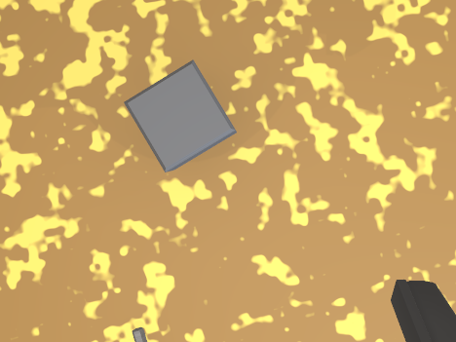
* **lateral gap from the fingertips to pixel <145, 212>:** Left: 0.02 m
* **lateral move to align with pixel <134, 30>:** Left: 0.02 m
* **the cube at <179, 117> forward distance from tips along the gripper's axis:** 0.08 m
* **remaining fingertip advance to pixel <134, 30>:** 0.12 m
